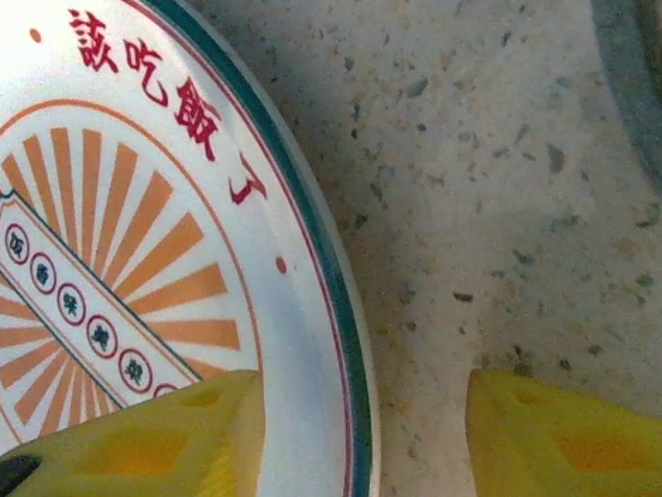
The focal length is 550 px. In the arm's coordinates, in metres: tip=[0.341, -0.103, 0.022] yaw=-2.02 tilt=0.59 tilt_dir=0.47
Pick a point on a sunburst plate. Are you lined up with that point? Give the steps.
Sunburst plate: at (88, 216)
Going straight down, the gripper lands at: (364, 398)
Error right in the picture: about -0.078 m
Error up in the picture: about 0.024 m
Picture right, in the arm's axes = (cos(yaw), sin(yaw)) = (cos(-2.02), sin(-2.02)) = (-0.434, -0.901)
Picture up, in the arm's axes = (-sin(yaw), cos(yaw)) = (0.901, -0.434)
Move = error right * picture right + error up * picture up = -0.078 * (-0.434, -0.901) + 0.024 * (0.901, -0.434) = (0.055, 0.060) m
Target = tip + move = (0.341, -0.103) + (0.055, 0.060) = (0.396, -0.043) m
Distance to move = sqrt(0.055^2 + 0.060^2) = 0.081 m
Lined up (within 0.02 m)? 0.081 >= 0.02, so no
